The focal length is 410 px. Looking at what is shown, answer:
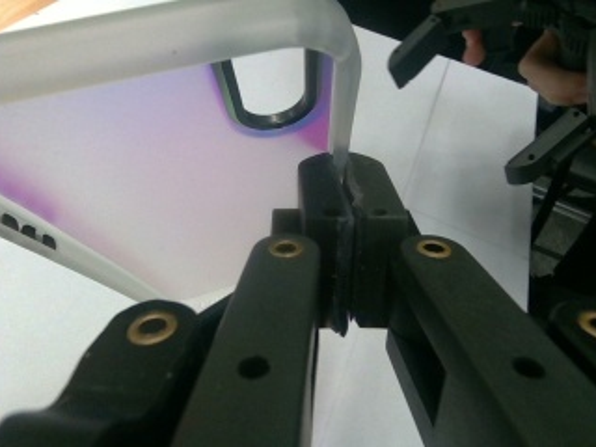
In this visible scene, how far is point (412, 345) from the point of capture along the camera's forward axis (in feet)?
0.268

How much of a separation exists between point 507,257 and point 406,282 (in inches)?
10.79

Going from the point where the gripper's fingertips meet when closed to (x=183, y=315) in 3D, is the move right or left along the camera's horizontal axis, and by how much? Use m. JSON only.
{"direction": "left", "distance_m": 0.026}

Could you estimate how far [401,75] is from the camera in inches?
10.18

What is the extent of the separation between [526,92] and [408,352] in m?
0.485

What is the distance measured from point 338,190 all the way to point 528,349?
0.056m

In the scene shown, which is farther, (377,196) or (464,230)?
(464,230)

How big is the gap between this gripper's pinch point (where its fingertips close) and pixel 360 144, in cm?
26.5

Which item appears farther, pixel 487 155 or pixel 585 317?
pixel 487 155

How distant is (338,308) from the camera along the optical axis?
9.3cm

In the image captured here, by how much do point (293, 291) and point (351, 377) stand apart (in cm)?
18.8

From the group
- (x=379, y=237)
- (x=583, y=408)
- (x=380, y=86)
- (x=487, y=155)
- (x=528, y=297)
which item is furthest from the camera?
(x=380, y=86)

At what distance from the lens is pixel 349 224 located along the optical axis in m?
0.089

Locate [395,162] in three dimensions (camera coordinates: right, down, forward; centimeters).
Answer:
(8.6, -5.3, 35.2)

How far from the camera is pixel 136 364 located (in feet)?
0.187

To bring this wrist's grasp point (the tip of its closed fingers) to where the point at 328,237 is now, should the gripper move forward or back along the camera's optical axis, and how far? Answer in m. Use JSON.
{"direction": "back", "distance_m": 0.018}

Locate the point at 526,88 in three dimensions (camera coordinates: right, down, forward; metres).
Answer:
(0.270, -0.160, 0.467)

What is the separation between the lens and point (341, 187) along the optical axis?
0.337 feet

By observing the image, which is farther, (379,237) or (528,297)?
(528,297)

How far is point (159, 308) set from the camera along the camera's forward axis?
0.068 metres

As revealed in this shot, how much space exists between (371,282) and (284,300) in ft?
0.099

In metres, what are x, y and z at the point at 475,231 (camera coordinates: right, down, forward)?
(0.143, 0.007, 0.321)

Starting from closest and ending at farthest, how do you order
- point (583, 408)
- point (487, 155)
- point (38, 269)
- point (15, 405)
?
1. point (583, 408)
2. point (15, 405)
3. point (38, 269)
4. point (487, 155)

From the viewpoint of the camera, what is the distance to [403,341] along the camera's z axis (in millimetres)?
85

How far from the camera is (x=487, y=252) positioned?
309mm

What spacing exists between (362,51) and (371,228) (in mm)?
419

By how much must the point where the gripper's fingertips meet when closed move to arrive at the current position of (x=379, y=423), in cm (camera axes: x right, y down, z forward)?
(3.8, 11.7, 11.7)
